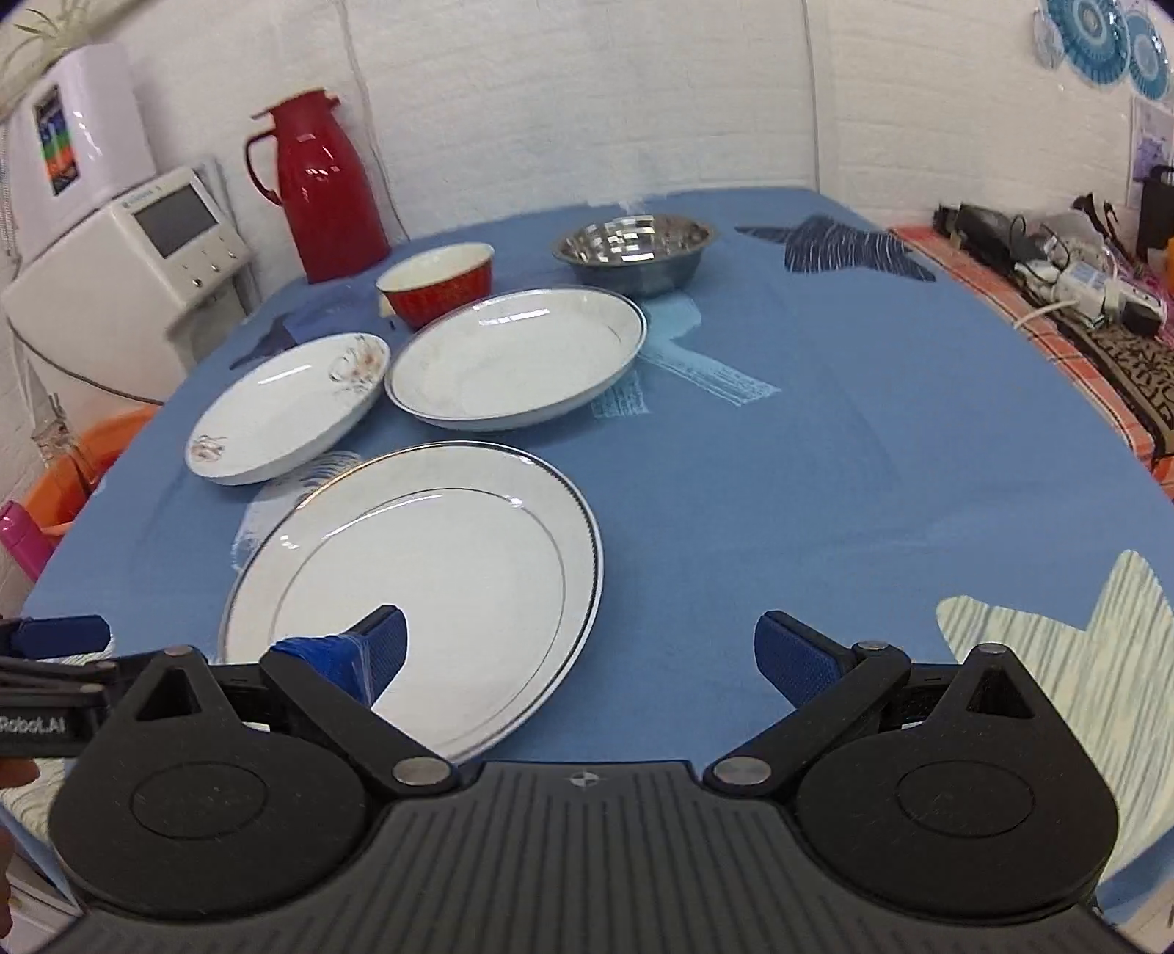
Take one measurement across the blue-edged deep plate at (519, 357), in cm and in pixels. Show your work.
True size ~ 17.5 cm
Edges: (388, 396), (647, 322)
Size in the image = sqrt((647 - 388)**2 + (396 - 322)**2) = 269 px
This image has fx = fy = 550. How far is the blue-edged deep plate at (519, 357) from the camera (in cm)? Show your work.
Distance = focal length * true size / size in the image = 550 * 17.5 / 269 = 35.8 cm
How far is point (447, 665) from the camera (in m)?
0.207
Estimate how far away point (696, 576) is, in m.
0.230
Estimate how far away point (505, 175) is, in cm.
74.3
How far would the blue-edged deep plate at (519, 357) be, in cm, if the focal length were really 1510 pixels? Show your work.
Distance = focal length * true size / size in the image = 1510 * 17.5 / 269 = 98.2 cm
